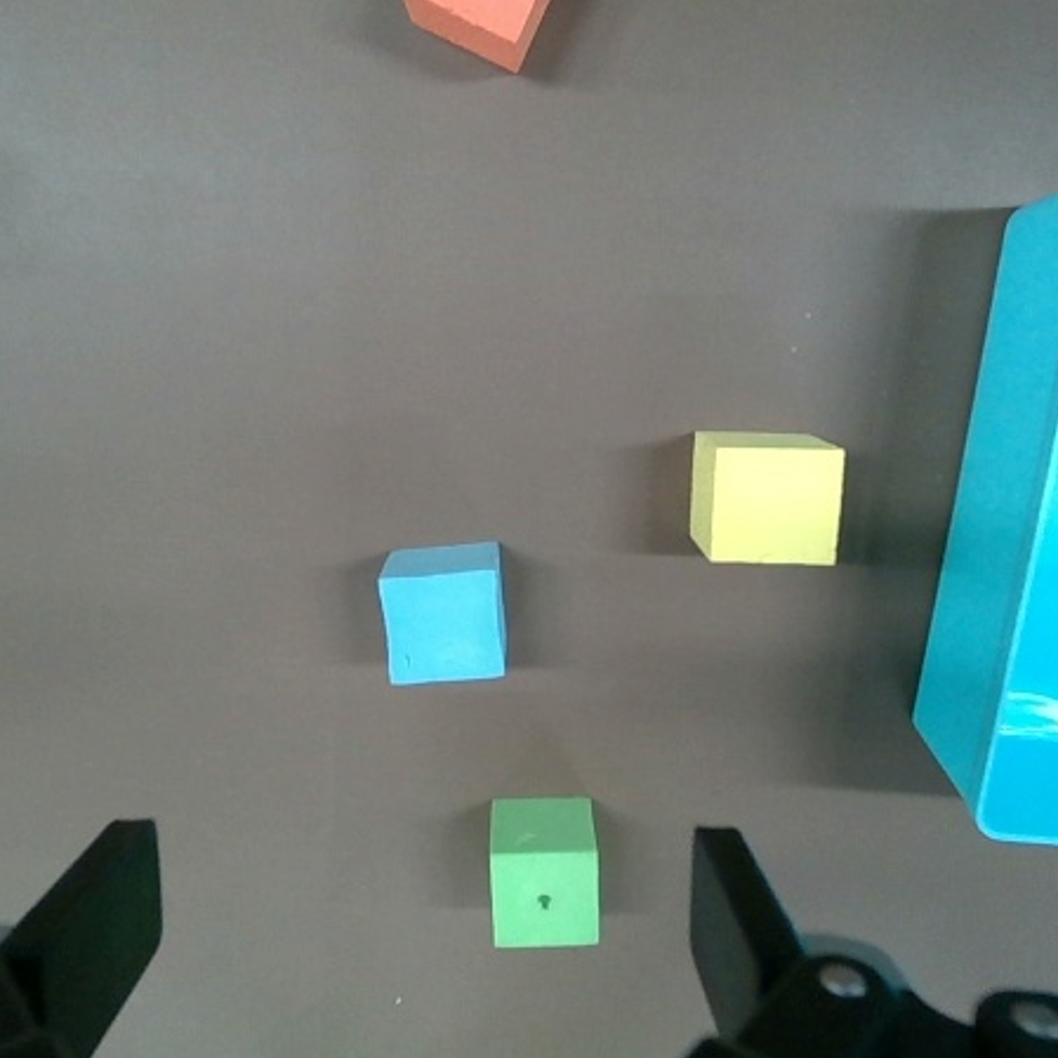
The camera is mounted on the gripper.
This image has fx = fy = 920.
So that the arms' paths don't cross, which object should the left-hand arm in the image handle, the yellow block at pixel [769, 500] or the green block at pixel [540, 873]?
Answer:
the green block
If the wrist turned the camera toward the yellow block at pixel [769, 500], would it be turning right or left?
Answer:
right
